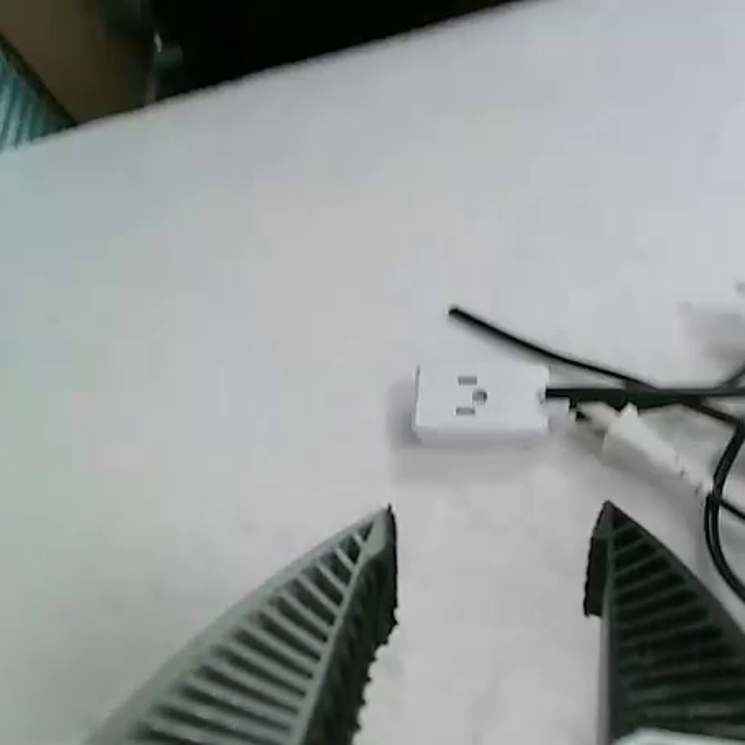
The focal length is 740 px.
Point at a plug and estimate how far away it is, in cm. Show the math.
Position in the image: (472, 401)
Endpoints: (415, 403), (543, 403)
Size in the image = 543 - 415 = 128 px
Actual size ≈ 4.6 cm
Depth = focal length · actual size / size in the image = 740 · 4.6 / 128 = 26.6 cm
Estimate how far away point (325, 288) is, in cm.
33.2
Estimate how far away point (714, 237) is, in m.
0.302
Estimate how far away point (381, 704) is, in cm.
24.0
